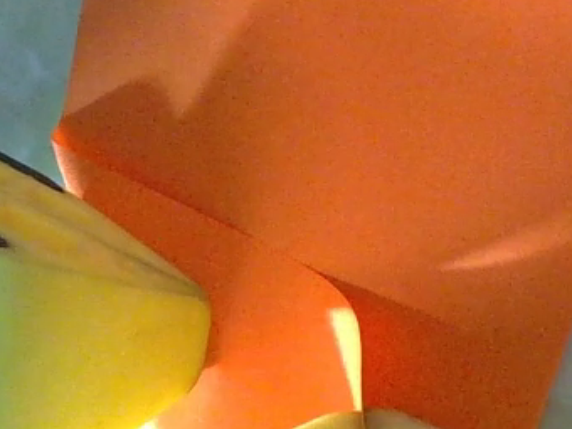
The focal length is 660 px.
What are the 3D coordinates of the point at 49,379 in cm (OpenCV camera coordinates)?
(-2.7, 1.9, 7.9)

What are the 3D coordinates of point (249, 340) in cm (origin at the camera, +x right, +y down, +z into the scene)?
(-0.6, 2.0, 10.7)

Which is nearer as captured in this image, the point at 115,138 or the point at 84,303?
the point at 84,303

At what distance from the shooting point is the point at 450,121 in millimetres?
86

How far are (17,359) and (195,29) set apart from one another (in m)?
0.060

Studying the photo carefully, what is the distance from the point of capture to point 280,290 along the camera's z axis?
103mm

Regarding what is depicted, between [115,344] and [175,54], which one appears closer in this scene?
[115,344]

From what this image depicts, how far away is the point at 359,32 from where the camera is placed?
0.305ft

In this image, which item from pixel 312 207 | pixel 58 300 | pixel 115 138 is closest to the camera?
pixel 58 300

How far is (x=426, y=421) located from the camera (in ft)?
0.300

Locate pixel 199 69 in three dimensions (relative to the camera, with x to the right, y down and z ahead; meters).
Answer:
(-0.014, -0.024, 0.110)

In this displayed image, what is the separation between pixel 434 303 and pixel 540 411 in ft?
0.063

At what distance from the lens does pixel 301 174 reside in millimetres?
100

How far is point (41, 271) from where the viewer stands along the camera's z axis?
0.075m

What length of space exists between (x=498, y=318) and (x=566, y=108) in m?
0.029

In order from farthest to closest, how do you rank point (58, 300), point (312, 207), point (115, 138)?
point (115, 138) > point (312, 207) > point (58, 300)

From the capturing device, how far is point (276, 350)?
10.4 cm

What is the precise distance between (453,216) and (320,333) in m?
0.028

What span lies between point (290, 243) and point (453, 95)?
0.112 ft

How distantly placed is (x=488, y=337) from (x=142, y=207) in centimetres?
6.4

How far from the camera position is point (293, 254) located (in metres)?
0.102

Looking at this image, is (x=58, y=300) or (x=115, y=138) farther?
(x=115, y=138)

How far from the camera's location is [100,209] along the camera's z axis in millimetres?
125
